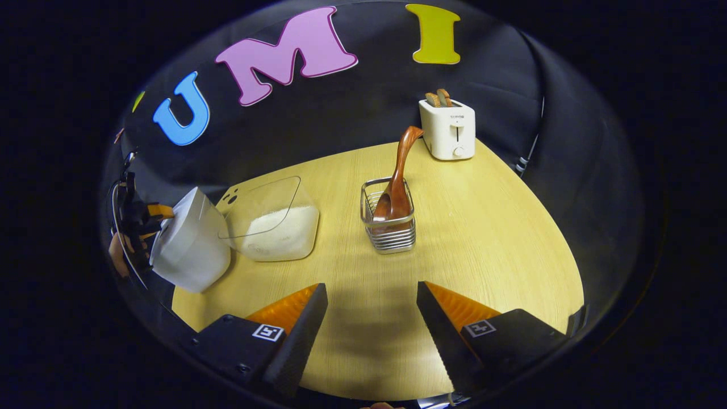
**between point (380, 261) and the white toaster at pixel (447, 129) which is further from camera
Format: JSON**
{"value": "white toaster at pixel (447, 129)"}

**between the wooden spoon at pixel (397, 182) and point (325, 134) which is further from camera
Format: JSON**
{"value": "point (325, 134)"}

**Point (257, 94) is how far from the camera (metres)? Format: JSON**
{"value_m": 0.345}

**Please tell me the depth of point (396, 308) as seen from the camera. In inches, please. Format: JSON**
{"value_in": 8.9}

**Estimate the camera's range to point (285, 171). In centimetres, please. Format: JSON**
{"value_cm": 67.2}

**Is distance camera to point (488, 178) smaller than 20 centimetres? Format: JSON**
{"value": false}

